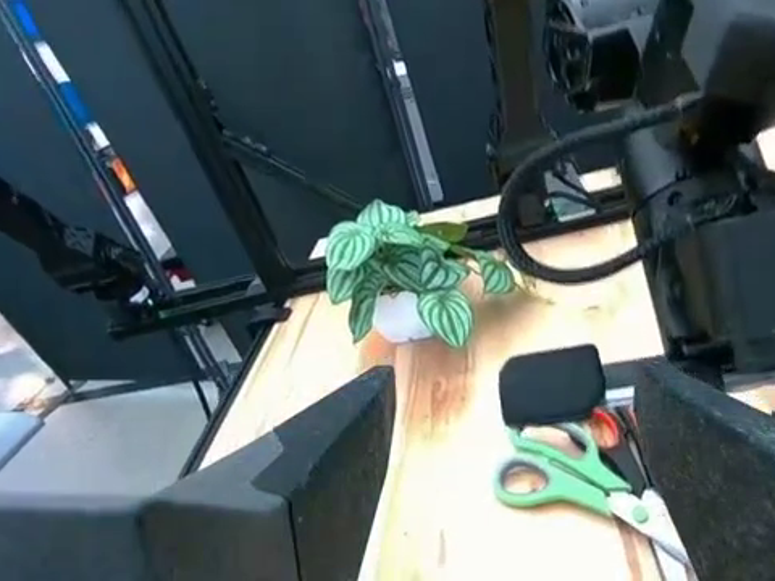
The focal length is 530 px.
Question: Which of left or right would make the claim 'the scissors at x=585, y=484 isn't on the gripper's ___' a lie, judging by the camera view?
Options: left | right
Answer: right

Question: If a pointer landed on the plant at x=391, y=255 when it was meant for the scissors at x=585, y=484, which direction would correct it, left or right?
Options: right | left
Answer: right

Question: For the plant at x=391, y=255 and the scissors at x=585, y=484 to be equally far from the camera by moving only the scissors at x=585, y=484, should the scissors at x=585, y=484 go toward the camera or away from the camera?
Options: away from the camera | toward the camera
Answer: away from the camera

